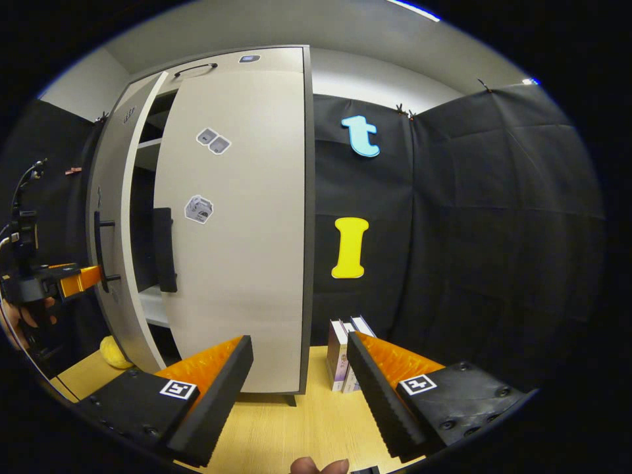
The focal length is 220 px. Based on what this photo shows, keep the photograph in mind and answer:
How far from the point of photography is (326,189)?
38.38 inches

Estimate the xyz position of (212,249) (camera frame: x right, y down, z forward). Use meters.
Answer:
(-0.152, 0.020, 0.284)

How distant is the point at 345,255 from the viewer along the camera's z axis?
104.1 cm

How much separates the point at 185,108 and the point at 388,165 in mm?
1006

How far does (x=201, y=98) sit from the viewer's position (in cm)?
25.1

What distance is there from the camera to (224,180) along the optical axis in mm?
279

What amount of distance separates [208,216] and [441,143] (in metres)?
1.136

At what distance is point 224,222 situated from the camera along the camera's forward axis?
286 mm

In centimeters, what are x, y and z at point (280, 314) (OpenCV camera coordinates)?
(-5.7, 14.4, 32.1)

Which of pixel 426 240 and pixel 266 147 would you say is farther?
pixel 426 240

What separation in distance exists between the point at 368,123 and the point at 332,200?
0.567 m

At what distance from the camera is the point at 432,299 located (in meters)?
0.940

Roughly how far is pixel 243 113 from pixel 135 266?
0.561 m

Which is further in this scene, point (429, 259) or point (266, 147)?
point (429, 259)

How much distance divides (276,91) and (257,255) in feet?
1.053

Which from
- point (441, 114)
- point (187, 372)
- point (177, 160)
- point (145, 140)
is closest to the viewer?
point (187, 372)

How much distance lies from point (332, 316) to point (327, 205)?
665 mm

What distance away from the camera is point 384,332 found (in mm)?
1168

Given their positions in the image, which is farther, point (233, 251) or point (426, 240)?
point (426, 240)

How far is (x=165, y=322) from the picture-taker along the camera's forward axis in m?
0.341

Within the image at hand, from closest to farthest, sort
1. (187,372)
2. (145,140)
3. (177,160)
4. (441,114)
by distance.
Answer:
(187,372) < (177,160) < (145,140) < (441,114)

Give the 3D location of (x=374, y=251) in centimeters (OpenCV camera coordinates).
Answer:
(30.7, 8.6, 107.8)

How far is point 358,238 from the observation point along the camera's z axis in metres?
1.047
